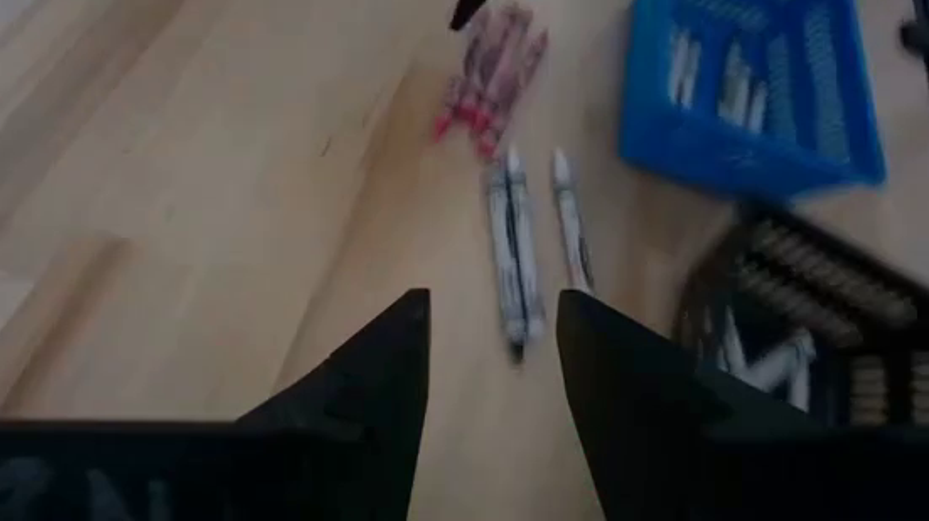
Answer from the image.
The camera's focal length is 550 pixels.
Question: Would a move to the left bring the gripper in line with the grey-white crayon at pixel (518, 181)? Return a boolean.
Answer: False

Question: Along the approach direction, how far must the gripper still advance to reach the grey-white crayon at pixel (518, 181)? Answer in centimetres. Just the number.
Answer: 15.4

